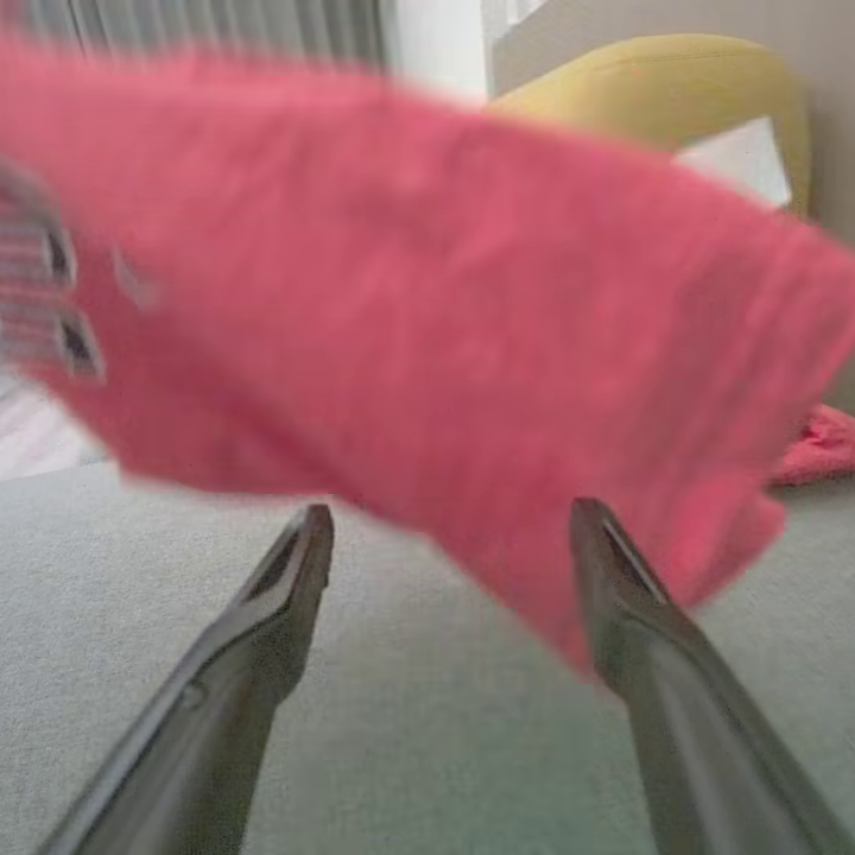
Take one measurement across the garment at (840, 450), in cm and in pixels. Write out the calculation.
Actual span ≈ 3.8 cm
Edge pixels: (835, 410), (843, 474)
Span in the image = sqrt((843 - 835)^2 + (474 - 410)^2) = 64 px
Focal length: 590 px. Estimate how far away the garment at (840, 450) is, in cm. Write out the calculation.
Distance = focal length * actual span / span in the image = 590 * 3.8 / 64 = 35.0 cm
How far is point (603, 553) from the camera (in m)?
0.09
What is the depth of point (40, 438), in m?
1.78
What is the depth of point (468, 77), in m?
1.88
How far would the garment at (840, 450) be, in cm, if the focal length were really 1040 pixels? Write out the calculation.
Distance = focal length * actual span / span in the image = 1040 * 3.8 / 64 = 61.8 cm
